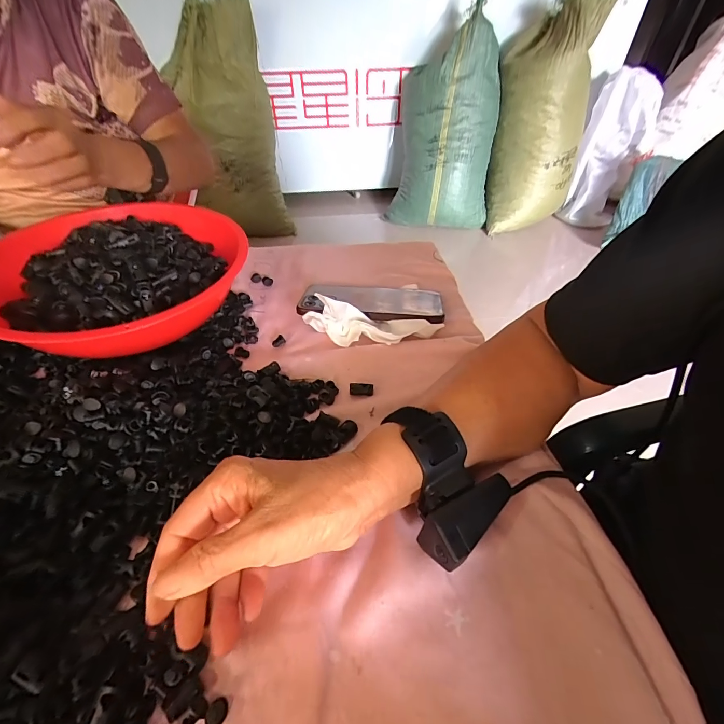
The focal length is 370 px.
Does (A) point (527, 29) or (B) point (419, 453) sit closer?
(B) point (419, 453)

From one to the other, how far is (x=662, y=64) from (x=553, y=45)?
0.933 meters

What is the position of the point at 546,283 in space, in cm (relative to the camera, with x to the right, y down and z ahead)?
(84.9, -35.8, 169.2)

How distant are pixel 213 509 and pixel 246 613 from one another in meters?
0.062

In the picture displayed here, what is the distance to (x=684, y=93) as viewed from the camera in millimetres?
1463

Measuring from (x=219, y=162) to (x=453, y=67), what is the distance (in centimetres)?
92.5

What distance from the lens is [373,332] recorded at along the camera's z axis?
375mm

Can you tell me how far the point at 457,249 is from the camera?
1623mm

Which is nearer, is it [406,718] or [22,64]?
[406,718]

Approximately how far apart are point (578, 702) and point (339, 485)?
0.571 ft

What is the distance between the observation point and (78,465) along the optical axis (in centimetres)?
25.9

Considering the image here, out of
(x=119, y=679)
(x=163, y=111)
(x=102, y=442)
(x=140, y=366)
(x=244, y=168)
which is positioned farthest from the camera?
(x=244, y=168)

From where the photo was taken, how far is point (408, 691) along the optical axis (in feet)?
0.671

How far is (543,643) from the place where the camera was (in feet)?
0.714

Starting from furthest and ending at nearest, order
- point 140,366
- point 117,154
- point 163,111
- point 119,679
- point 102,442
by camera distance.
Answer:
1. point 163,111
2. point 117,154
3. point 140,366
4. point 102,442
5. point 119,679

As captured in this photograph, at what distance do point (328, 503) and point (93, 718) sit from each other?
15.2 cm

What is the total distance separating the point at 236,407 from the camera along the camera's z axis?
0.300m

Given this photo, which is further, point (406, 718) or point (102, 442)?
point (102, 442)

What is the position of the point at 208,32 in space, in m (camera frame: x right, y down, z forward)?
(-0.499, -1.070, 1.197)

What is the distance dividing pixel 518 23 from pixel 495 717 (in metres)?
2.050

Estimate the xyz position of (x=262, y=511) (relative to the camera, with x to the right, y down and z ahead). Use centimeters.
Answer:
(-5.2, 7.8, 19.2)

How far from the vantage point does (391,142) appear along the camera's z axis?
73.07 inches

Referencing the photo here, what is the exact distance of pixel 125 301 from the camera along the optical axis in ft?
1.078
